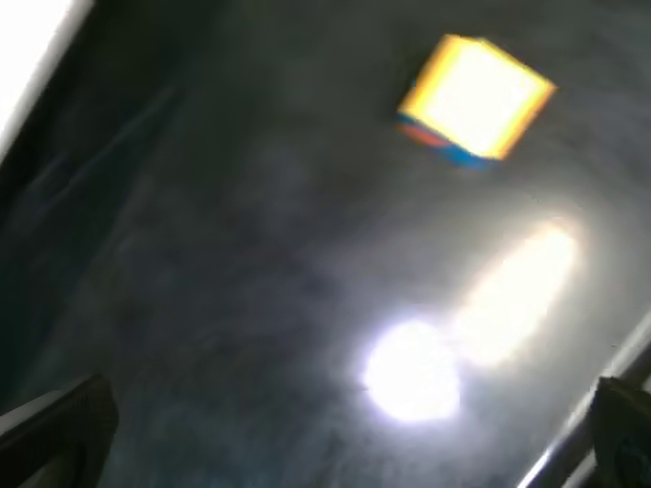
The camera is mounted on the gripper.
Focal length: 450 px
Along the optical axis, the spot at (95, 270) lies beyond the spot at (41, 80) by 62 mm.
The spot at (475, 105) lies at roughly 238 mm from the camera.
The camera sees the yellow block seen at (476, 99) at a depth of 237 mm.
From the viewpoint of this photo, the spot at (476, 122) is 238 mm away.
